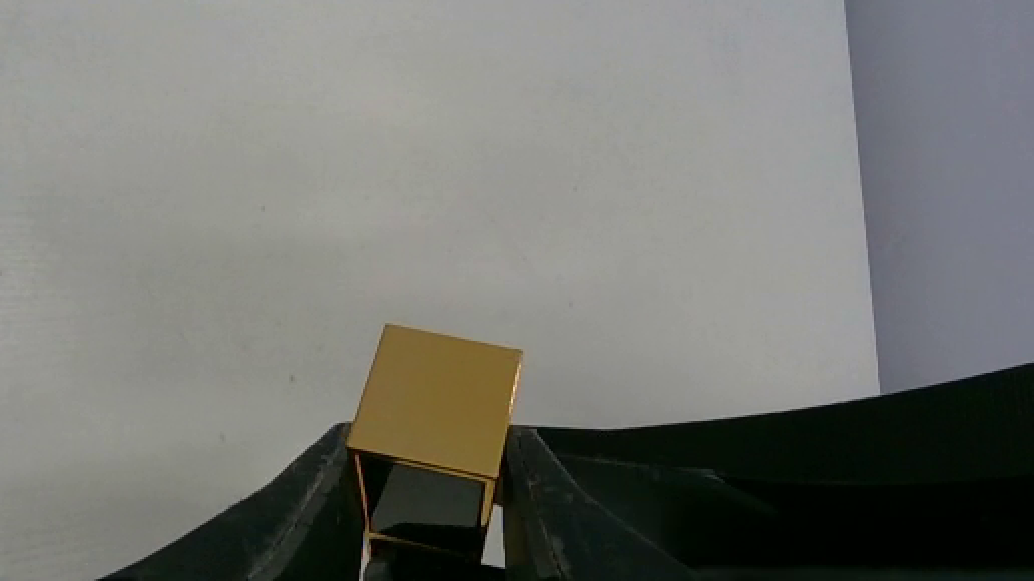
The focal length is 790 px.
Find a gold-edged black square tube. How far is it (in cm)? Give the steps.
Pixel: (429, 425)
Edges: (352, 427), (499, 458)
Apparent size = sqrt((499 - 352)^2 + (458 - 427)^2) = 150 px
Physical size ≈ 2.4 cm
Distance from the camera = focal length * physical size / apparent size = 790 * 2.4 / 150 = 12.6 cm
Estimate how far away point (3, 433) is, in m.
0.269
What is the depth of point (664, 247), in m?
0.511
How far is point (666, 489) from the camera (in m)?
0.148
